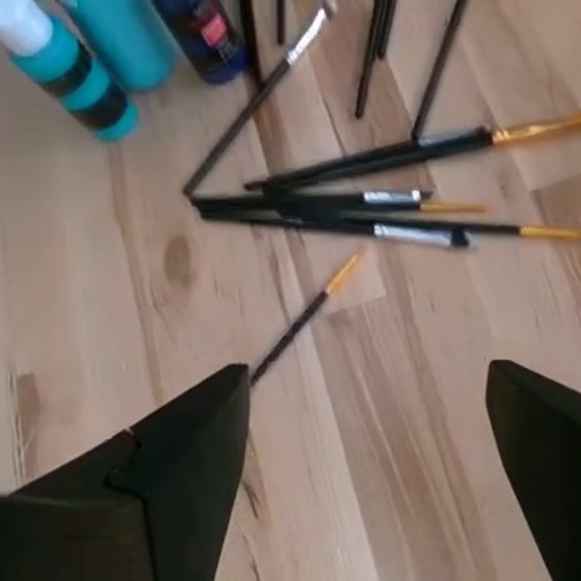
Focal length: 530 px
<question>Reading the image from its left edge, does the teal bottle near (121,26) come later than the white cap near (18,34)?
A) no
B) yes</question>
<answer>B</answer>
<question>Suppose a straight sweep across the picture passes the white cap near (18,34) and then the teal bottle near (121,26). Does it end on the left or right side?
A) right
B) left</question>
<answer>A</answer>
